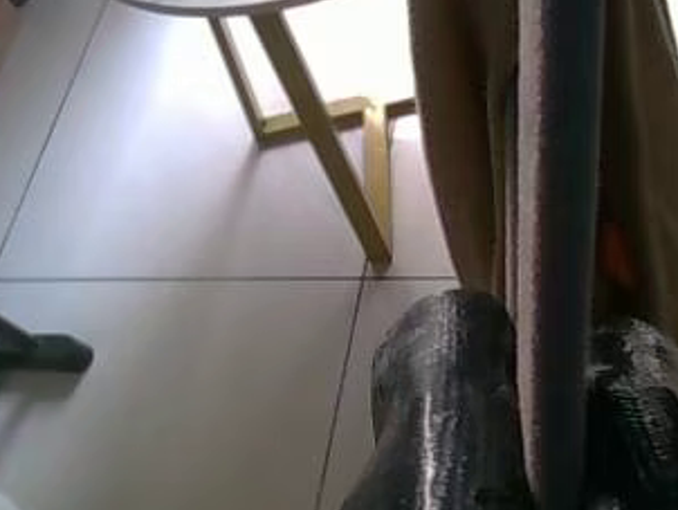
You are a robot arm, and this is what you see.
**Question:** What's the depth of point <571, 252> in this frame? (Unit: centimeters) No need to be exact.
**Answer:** It's 6 cm away.

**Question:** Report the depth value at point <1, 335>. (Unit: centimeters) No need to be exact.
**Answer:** I'd say 112 cm.

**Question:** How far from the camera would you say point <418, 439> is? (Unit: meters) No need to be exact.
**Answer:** I'd say 0.07 m.

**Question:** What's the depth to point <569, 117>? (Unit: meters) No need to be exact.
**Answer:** It's roughly 0.06 m from the lens.

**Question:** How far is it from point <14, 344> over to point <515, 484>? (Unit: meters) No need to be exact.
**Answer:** It comes to 1.15 m.

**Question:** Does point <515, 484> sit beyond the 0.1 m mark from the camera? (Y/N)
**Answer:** N.

